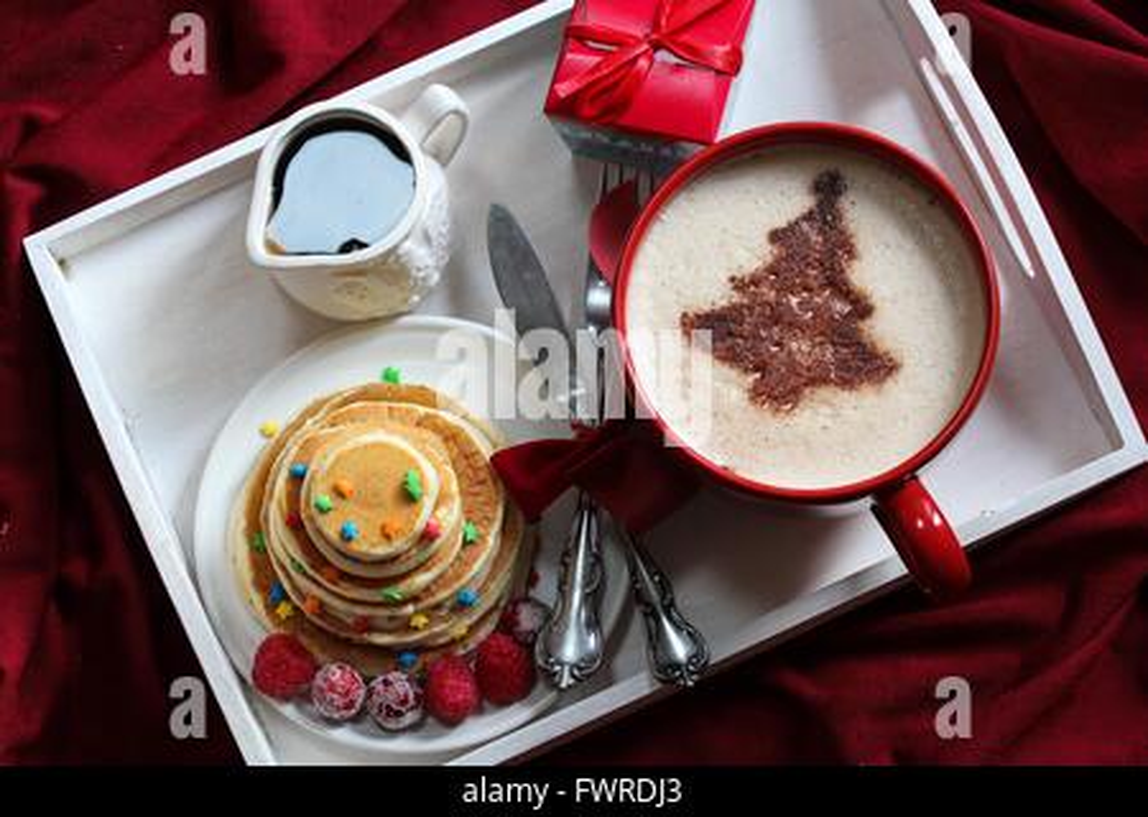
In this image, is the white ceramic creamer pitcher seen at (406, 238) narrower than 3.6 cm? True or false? False
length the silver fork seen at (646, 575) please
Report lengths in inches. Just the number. 6.6
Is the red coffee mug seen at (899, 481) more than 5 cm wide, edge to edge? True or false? True
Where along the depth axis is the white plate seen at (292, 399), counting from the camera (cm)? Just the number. 72.6
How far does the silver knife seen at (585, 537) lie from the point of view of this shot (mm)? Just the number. 701
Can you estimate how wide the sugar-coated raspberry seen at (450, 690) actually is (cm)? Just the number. 2.2
